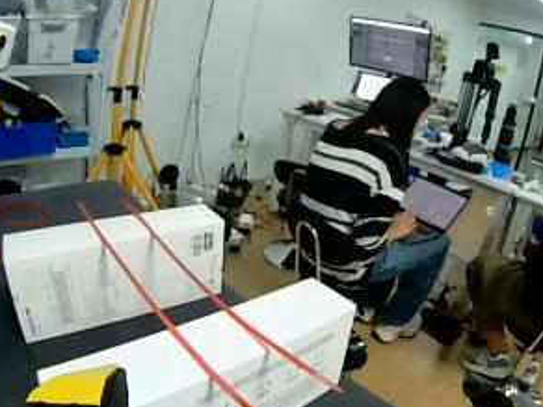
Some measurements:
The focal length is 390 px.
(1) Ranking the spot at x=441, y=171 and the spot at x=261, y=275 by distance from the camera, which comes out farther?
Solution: the spot at x=261, y=275
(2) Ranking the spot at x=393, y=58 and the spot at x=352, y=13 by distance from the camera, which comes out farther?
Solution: the spot at x=352, y=13
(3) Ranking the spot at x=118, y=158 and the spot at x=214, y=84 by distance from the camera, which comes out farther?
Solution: the spot at x=214, y=84
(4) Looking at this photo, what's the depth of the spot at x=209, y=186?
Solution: 309 cm
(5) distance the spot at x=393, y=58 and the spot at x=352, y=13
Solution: 142 cm
